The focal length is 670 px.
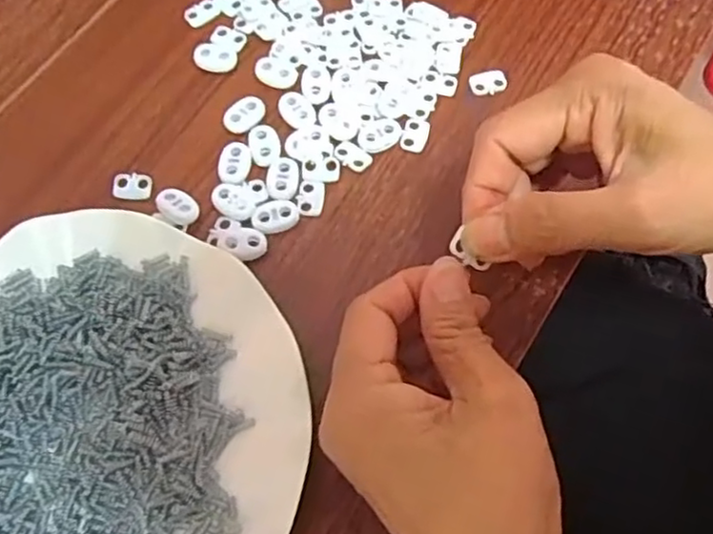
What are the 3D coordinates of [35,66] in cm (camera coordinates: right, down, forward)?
(-17.3, -10.8, 36.4)

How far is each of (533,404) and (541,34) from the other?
0.754ft

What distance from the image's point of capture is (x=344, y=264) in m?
0.32

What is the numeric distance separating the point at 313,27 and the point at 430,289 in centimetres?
19.0

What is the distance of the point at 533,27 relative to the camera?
1.215ft

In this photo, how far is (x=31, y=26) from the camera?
1.231 ft

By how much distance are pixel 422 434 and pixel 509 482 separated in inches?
1.19

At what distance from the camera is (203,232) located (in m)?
0.32

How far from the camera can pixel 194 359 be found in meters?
0.29

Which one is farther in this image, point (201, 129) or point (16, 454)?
point (201, 129)

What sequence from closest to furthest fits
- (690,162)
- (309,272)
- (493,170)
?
(690,162) → (493,170) → (309,272)

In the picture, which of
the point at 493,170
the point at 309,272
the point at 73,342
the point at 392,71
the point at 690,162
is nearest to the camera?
the point at 690,162

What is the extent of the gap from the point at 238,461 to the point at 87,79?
0.22m

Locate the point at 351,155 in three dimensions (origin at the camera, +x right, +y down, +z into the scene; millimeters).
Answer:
(-3, -55, 337)

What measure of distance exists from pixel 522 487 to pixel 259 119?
222 mm

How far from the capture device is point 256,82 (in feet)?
1.17

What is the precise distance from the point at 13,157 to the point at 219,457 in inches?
7.47

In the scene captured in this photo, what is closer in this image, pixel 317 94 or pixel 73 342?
pixel 73 342

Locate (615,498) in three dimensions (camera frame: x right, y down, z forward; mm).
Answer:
(144, 128, 374)

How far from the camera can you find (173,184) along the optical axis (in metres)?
0.34

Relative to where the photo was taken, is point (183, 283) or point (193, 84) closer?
point (183, 283)

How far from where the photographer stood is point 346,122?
342mm

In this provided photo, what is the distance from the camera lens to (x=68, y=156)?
0.34m
